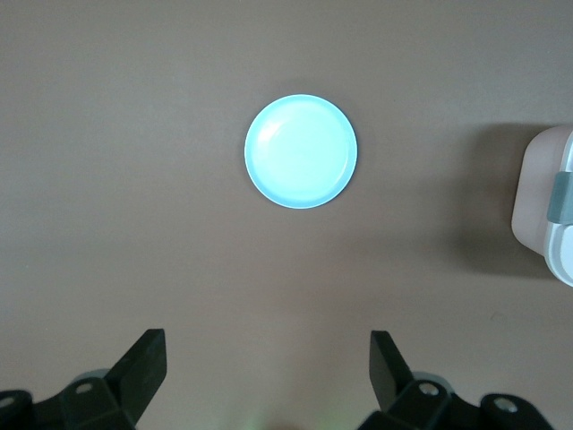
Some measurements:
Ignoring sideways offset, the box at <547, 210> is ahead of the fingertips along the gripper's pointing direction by 28.5 centimetres.
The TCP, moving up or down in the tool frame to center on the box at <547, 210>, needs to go 4.8 centimetres up.
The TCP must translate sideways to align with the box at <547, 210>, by 34.2 centimetres right.
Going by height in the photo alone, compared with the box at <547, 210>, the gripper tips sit lower.
